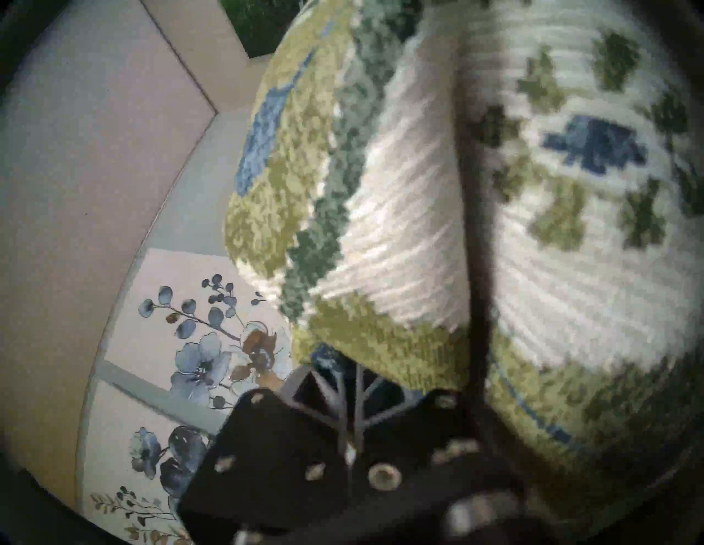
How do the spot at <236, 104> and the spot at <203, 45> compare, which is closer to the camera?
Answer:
the spot at <203, 45>
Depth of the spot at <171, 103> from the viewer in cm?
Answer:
147 cm
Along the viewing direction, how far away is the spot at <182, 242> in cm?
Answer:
132 cm
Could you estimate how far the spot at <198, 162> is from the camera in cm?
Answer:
159 cm
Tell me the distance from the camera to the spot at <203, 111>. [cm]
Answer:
171 cm
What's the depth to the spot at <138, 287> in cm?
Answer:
122 cm
